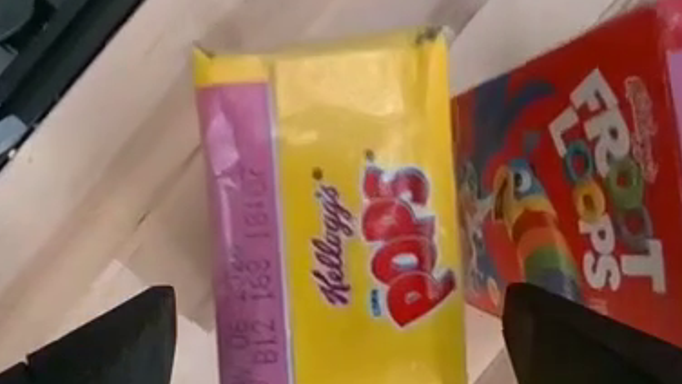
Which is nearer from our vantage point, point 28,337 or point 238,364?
point 238,364

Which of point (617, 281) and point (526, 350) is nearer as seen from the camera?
point (526, 350)

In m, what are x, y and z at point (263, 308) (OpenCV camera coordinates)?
(-0.012, 0.018, 0.090)

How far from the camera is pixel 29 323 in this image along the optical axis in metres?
0.20

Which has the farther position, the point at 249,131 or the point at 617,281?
the point at 617,281

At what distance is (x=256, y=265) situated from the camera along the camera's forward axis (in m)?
0.09

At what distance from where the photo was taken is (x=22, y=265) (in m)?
0.20

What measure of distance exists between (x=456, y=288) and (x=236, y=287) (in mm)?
35

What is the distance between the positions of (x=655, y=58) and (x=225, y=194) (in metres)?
0.08

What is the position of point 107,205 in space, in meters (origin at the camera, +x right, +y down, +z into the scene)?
(-0.083, 0.005, 0.203)

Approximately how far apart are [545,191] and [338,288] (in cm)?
7.7

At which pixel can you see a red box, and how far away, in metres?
[643,189], 0.113 metres

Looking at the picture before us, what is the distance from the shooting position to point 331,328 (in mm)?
91

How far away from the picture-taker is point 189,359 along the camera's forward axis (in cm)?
20.6

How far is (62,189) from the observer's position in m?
0.20

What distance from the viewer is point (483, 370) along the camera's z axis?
0.22 m

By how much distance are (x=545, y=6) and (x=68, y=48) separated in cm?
17.5

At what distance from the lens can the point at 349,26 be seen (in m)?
0.22
